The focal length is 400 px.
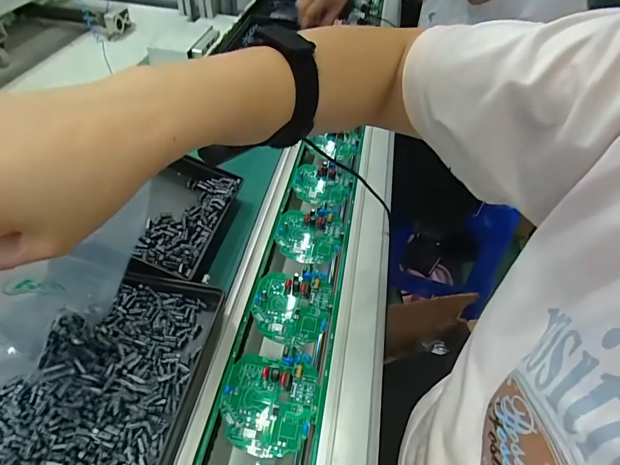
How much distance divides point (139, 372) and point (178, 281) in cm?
9.0

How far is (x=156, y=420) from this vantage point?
12.49 inches

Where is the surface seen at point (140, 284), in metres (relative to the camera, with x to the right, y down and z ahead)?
(-0.166, 0.050, 0.392)

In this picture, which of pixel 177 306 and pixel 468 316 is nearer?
pixel 177 306

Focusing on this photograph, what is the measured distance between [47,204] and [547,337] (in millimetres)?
293

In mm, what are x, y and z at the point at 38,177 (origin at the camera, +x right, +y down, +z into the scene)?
(-116, -24, 171)

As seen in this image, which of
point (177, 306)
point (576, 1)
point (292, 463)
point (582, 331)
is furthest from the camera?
point (576, 1)

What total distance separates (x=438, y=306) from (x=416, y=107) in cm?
80.7

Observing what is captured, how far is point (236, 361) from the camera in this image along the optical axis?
0.380 m

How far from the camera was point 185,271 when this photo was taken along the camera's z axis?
406 mm

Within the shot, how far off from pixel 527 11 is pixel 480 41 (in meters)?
0.542

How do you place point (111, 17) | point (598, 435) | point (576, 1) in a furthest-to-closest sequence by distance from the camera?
1. point (111, 17)
2. point (576, 1)
3. point (598, 435)

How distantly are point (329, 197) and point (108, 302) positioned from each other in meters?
0.311

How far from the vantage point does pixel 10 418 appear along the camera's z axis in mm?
304

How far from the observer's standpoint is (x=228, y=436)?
0.337 meters

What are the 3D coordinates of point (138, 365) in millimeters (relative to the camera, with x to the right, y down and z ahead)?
(-143, 112, 335)

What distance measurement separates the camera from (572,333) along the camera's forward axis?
234 mm

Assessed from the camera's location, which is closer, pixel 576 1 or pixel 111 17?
pixel 576 1

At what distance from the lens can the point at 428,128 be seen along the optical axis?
31.7 cm

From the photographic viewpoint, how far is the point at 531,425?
247 millimetres

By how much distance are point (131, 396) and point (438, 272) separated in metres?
1.214

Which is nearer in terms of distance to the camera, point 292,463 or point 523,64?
point 523,64

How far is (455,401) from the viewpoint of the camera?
34.7cm
